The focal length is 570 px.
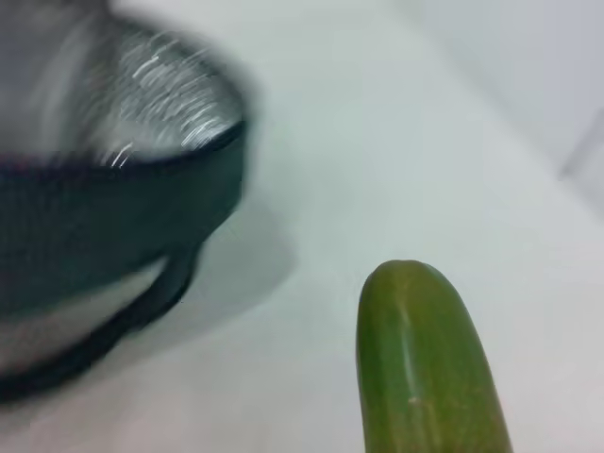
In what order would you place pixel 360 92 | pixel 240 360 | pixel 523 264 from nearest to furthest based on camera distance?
pixel 240 360 < pixel 523 264 < pixel 360 92

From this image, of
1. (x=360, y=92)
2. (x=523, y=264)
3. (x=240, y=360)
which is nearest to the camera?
(x=240, y=360)

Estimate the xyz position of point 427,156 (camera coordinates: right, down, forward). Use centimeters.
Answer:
(8.2, -5.0, 39.3)

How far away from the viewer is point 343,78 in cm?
43.1

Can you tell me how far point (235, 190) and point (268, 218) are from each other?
0.131 metres

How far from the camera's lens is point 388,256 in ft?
1.097

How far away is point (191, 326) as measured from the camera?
289mm

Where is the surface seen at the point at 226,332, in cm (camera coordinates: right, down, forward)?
(-4.1, 5.3, 28.9)

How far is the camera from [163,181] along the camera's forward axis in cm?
17.1

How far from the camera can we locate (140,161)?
162mm

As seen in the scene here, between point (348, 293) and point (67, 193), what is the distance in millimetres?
187

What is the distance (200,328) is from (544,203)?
236 mm

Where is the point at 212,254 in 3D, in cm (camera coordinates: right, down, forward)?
(-5.3, 1.4, 31.8)

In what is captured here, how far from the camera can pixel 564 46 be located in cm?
37.7

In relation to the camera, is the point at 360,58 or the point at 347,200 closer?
the point at 347,200

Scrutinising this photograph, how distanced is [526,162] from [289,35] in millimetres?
203

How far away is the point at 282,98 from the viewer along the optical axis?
40.7 centimetres

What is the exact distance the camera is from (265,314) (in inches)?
11.74

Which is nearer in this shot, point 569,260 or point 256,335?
point 256,335

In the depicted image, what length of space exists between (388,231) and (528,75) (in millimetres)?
168

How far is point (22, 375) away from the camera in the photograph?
0.261 m

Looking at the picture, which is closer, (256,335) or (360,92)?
(256,335)

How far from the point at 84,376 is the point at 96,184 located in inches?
5.76
